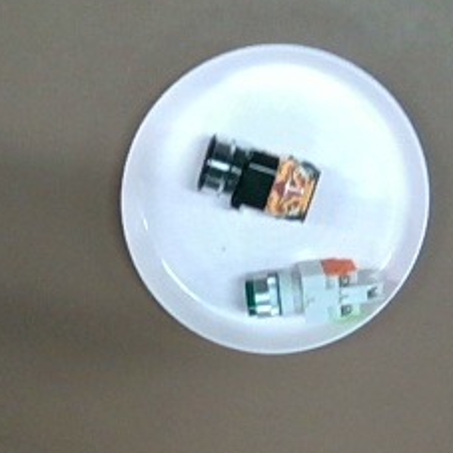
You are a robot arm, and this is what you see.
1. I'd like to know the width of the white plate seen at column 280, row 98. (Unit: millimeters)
184 millimeters
